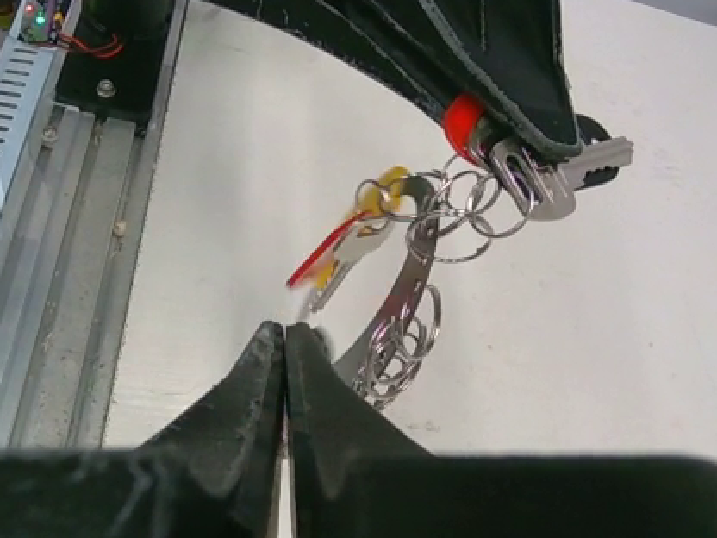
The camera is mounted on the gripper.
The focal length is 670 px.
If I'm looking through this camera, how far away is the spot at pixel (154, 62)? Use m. 0.505 m
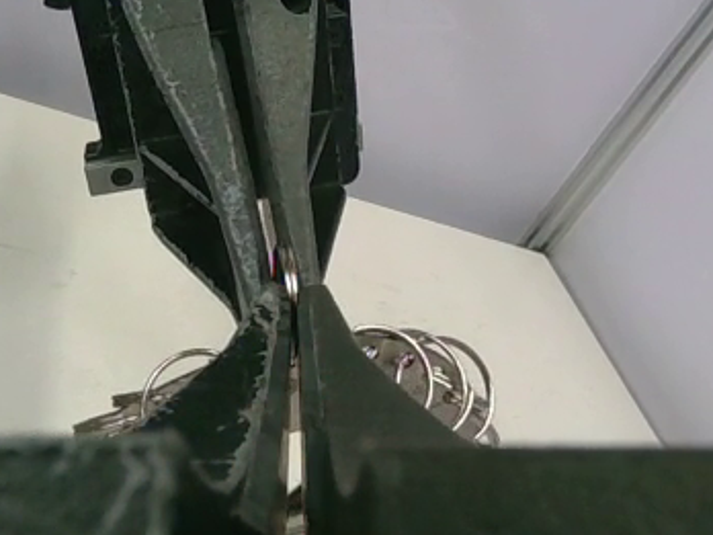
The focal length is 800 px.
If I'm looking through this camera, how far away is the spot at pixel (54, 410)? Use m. 0.486 m
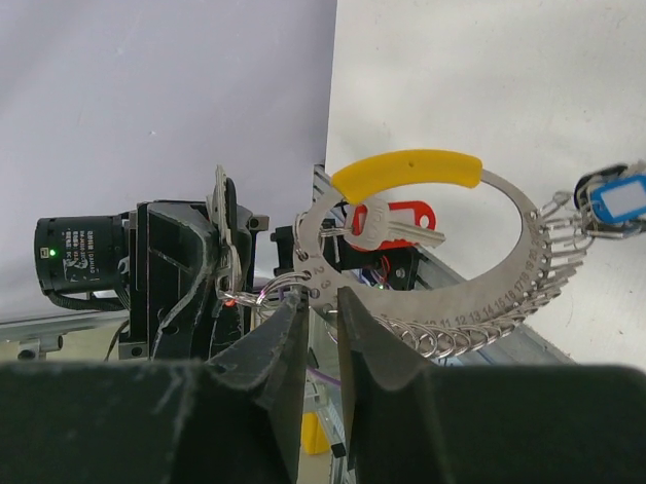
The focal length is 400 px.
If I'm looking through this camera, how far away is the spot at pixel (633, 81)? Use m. 0.245 m
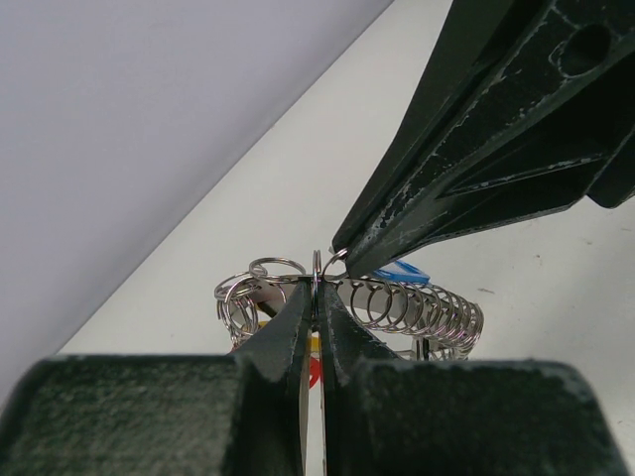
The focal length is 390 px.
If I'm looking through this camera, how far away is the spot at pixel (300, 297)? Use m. 0.122 m
